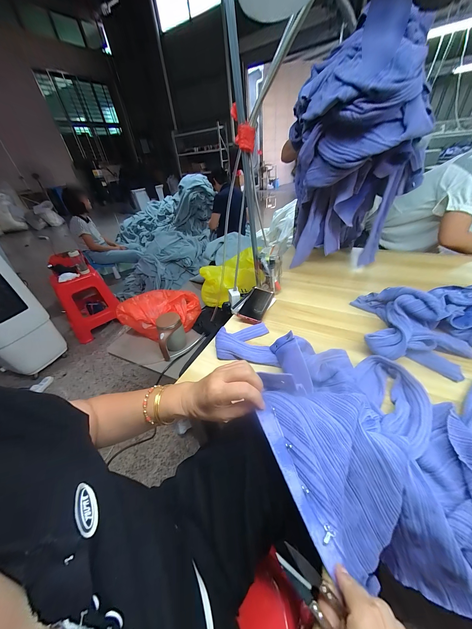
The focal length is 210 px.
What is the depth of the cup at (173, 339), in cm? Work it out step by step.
Endpoints: (159, 315), (171, 360)
True span ≈ 17.4 cm
Span in pixels = √((171 - 159)² + (360 - 315)²) = 47 px
Distance from the camera = focal length · true span / span in pixels = 210 · 17.4 / 47 = 77.7 cm
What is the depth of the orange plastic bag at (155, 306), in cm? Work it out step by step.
Endpoints: (119, 321), (199, 299)
True span ≈ 36.6 cm
Span in pixels = √((199 - 119)² + (321 - 299)²) = 83 px
Distance from the camera = focal length · true span / span in pixels = 210 · 36.6 / 83 = 92.6 cm
